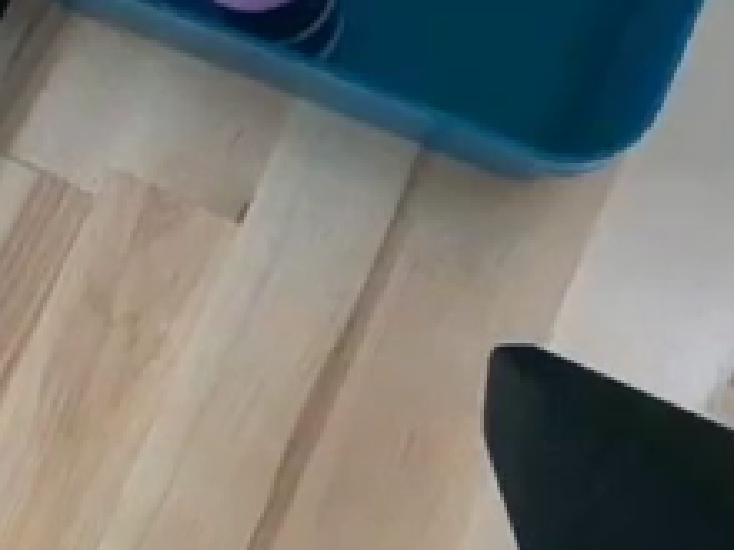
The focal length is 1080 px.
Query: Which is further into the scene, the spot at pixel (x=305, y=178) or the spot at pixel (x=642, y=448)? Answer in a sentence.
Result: The spot at pixel (x=305, y=178), it's more distant.
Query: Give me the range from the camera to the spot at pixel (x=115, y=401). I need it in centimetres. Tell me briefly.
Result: Somewhere near 31 centimetres.
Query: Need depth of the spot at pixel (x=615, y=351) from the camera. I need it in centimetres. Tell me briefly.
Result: Close to 31 centimetres.
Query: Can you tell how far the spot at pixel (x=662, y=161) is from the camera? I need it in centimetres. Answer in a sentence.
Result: The depth is 31 centimetres.
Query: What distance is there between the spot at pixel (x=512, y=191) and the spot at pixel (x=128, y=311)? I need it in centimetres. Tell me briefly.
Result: 11 centimetres
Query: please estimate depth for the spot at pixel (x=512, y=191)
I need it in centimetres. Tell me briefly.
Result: Looks like 31 centimetres.
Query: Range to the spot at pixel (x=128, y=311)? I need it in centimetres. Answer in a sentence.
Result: It's about 31 centimetres away.
